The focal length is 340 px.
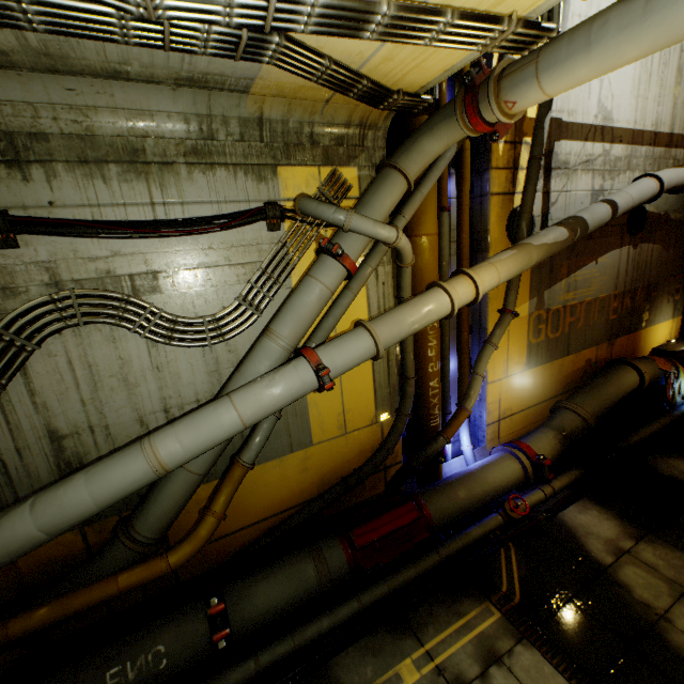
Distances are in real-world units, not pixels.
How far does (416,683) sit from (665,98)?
13623 millimetres

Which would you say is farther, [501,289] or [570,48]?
[501,289]

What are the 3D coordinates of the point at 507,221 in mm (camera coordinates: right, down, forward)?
(3421, -2491, 7086)

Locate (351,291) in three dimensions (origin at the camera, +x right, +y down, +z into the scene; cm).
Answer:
(14, -79, 533)

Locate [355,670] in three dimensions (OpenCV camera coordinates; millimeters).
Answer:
(172, 4238, 4410)

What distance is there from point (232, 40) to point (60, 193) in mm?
2592

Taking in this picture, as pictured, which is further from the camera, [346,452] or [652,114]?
[652,114]

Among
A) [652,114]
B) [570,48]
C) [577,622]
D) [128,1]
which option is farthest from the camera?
[652,114]

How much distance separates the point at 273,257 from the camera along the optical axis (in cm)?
499

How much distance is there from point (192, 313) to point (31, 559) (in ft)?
12.4

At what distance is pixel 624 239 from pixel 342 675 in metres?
11.4

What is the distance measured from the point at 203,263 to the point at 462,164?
5.02 metres

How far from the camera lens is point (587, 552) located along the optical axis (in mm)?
5707

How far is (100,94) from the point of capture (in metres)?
3.70

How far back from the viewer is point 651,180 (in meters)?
7.20

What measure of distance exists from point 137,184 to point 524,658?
25.2 ft

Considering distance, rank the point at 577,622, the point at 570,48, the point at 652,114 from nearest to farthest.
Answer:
the point at 570,48 < the point at 577,622 < the point at 652,114

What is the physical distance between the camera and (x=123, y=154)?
13.3 ft

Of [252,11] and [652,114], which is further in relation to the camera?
[652,114]

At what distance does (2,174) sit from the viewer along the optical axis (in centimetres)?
363

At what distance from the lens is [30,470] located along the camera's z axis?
4238mm

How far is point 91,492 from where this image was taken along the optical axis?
351cm

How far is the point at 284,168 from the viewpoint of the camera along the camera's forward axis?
16.1ft
